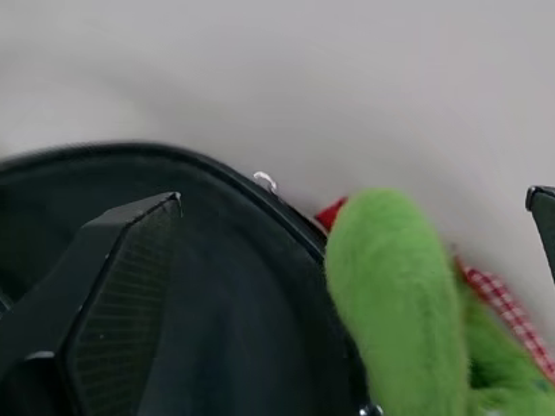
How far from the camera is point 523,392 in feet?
0.43

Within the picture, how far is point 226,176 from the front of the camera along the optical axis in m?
0.17

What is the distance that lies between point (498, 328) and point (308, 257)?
5.8 cm

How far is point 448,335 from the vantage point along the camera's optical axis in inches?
4.58

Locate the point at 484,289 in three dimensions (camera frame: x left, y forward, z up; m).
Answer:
(-0.062, 0.159, -0.024)

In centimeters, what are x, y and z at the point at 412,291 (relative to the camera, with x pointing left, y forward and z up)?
(-3.0, 12.0, -1.8)

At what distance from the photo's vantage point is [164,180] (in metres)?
0.17

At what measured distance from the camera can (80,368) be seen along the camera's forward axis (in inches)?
2.50

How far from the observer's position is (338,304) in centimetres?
14.0

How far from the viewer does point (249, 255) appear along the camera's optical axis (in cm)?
15.2

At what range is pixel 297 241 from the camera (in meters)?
0.15

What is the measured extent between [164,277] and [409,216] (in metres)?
0.07

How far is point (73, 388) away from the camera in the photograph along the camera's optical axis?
63 millimetres

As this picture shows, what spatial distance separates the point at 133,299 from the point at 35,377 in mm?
20

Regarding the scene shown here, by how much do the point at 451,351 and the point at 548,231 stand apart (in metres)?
0.04

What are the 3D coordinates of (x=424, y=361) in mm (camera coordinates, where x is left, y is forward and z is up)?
(-32, 116, -33)

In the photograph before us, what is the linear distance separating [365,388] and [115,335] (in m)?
0.07
